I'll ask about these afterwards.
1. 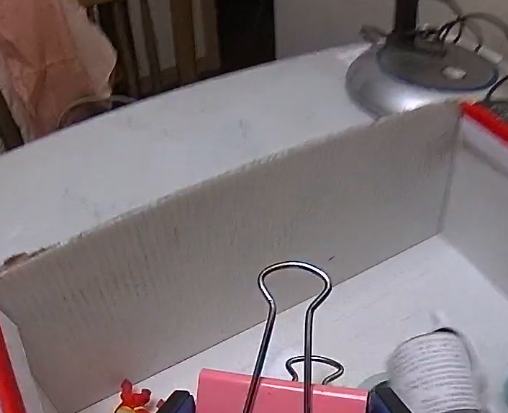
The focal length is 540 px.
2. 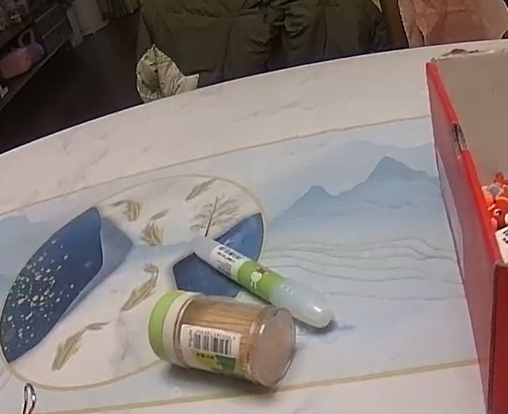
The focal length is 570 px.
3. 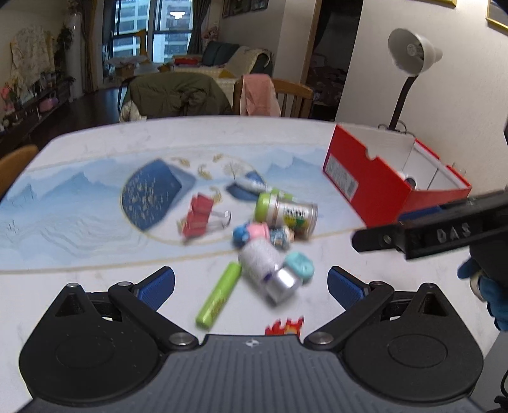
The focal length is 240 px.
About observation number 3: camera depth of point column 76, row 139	47.9 cm.
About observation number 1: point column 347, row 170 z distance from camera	28.5 cm.
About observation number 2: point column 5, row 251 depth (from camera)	55.2 cm.
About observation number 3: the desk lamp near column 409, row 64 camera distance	45.2 cm.
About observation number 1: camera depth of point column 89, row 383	26.3 cm.
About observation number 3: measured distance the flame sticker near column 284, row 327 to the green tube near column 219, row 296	7.3 cm.
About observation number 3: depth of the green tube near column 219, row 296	22.8 cm.
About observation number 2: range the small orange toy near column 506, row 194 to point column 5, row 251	47.1 cm.
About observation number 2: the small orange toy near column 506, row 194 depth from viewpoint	37.3 cm.
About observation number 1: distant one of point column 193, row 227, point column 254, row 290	Point column 254, row 290.
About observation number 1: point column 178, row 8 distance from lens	101.9 cm.
